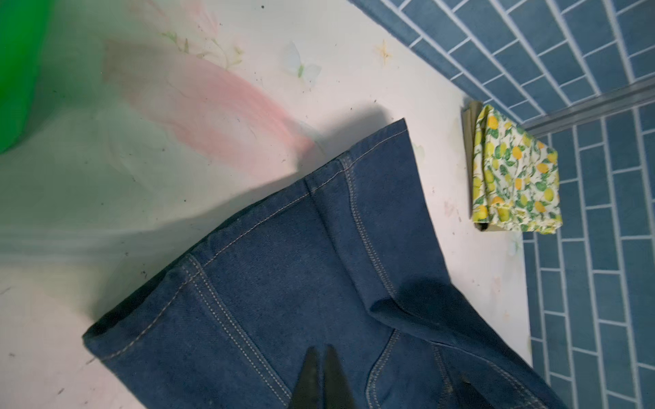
Q: Does the hand's line of travel pass the denim seen at (321, 267) at a distance of 3 cm or less?
A: No.
Q: How much does the wrist need to advance for the fingertips to be even with the denim seen at (321, 267)? Round it.
A: 11 cm.
